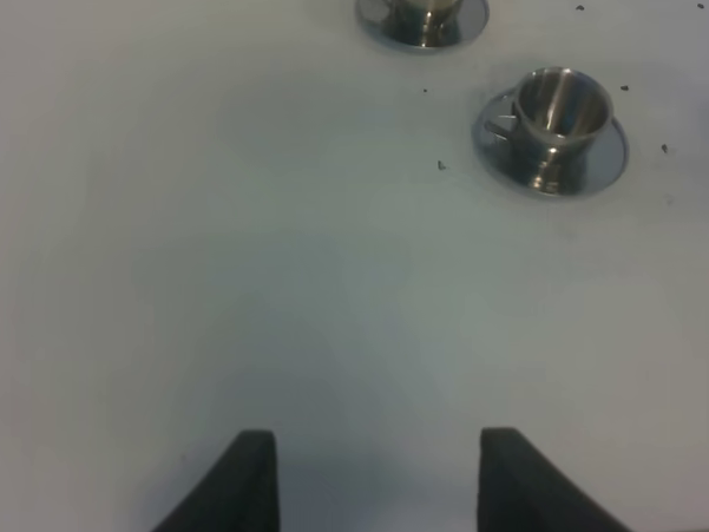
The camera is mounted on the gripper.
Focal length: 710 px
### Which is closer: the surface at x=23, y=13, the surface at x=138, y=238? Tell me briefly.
The surface at x=138, y=238.

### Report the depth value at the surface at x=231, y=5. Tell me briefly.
51.2 cm from the camera.

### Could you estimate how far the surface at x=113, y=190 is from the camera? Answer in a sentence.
I'd say 42.2 cm.

